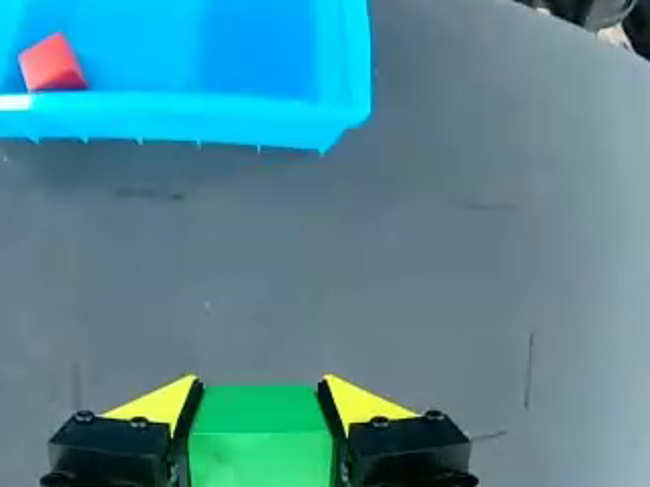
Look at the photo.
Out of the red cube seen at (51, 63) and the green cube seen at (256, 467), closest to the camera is the green cube.
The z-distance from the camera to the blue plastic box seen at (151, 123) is 188 mm.
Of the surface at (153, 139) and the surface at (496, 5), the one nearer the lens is the surface at (153, 139).
